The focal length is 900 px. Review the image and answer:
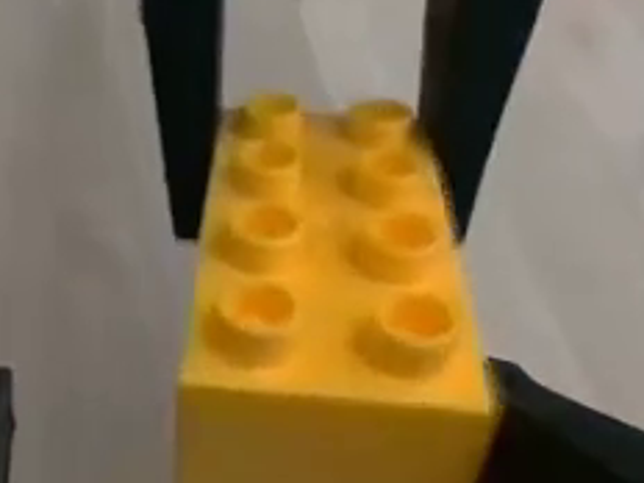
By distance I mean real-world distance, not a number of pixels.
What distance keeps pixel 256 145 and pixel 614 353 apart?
0.17 meters

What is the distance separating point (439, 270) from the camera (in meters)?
0.11

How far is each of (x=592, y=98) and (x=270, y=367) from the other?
0.28 metres

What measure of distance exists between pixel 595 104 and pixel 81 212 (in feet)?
0.64

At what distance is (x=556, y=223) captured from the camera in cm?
29.9

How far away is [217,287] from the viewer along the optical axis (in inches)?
4.09

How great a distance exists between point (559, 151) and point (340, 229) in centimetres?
22.3

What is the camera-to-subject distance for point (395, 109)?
14.0cm

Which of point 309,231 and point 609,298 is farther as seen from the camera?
point 609,298

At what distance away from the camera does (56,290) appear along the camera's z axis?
232mm

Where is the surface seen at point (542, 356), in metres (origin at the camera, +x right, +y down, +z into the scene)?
(0.059, 0.032, 0.262)

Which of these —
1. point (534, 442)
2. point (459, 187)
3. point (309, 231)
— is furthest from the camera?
point (459, 187)

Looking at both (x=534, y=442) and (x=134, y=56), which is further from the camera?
(x=134, y=56)

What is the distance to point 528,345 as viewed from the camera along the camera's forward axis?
26.3 cm

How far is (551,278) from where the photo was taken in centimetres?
28.3

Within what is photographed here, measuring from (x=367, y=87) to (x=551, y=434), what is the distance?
239mm

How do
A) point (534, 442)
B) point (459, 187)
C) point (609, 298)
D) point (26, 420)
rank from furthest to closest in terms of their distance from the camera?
point (609, 298), point (26, 420), point (459, 187), point (534, 442)

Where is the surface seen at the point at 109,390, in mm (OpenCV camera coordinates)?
(-53, 37, 217)

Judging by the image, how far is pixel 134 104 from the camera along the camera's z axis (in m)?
0.29

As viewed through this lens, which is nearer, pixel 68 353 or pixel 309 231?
pixel 309 231

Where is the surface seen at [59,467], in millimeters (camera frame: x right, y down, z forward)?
(-61, 52, 201)

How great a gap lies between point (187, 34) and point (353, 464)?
65mm

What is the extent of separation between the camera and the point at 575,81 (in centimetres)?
35.2
